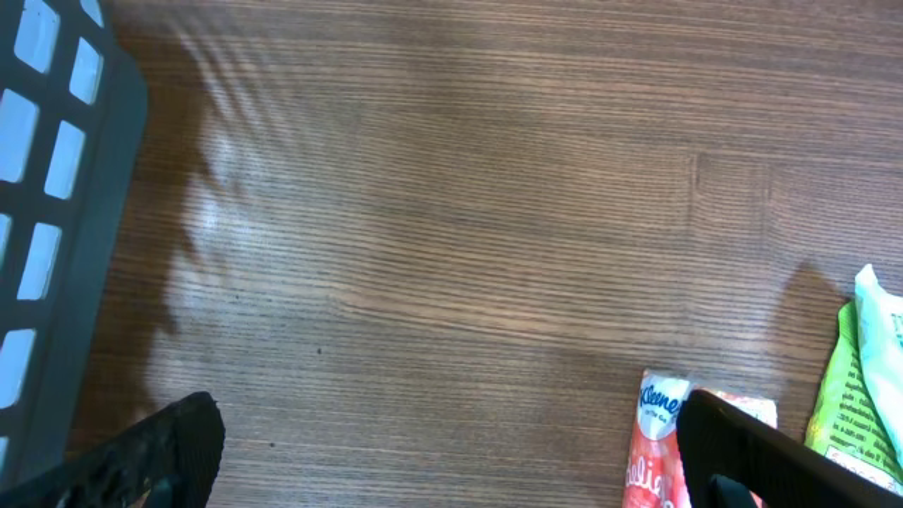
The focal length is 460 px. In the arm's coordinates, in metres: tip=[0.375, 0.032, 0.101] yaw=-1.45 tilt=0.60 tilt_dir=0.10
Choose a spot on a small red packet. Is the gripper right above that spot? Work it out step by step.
Small red packet: at (656, 486)
Spot straight below the gripper: (449, 366)
Gap right in the image: about 0.079 m
Gap up in the image: about -0.042 m
Image right, in the arm's axes = (cos(yaw), sin(yaw)) = (cos(-1.45), sin(-1.45)) = (0.121, -0.993)
Image up, in the arm's axes = (-sin(yaw), cos(yaw)) = (0.993, 0.121)
Move = gap right * image right + gap up * image up = 0.079 * (0.121, -0.993) + (-0.042) * (0.993, 0.121) = (-0.032, -0.084) m
New position = tip + move = (0.375, 0.032) + (-0.032, -0.084) = (0.343, -0.052) m
Distance to move = sqrt((-0.032)^2 + (-0.084)^2) = 0.090 m
Lined up (within 0.02 m)? 0.090 >= 0.02, so no
